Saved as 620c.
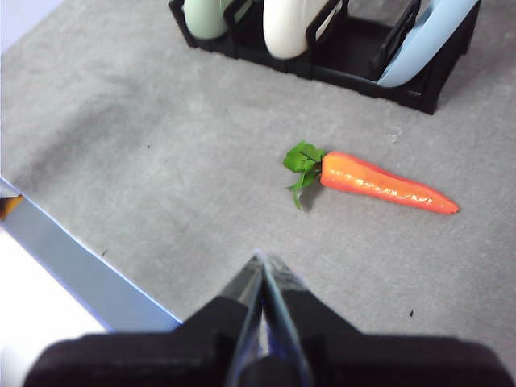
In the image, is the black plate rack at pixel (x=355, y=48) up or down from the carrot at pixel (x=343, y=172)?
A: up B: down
A
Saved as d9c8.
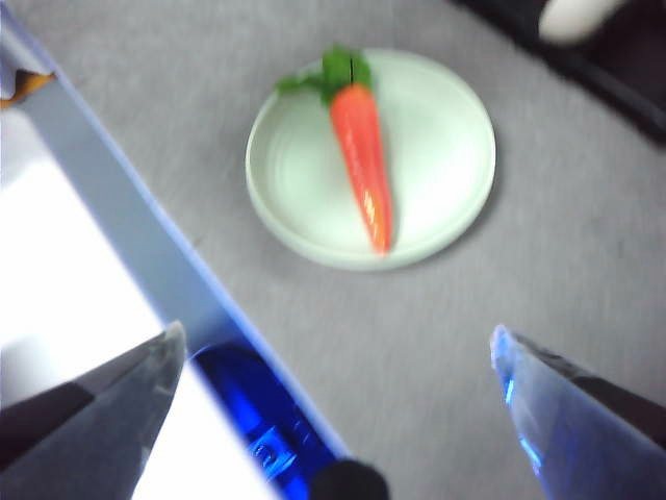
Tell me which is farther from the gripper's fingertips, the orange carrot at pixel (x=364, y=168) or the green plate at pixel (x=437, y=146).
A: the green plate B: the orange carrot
A
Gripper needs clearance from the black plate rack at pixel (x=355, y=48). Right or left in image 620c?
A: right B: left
B
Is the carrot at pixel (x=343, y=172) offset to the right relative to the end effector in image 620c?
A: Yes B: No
A
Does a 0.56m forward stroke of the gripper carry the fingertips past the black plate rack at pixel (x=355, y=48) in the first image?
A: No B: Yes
B
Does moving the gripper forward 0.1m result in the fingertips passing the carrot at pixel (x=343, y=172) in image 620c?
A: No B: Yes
A
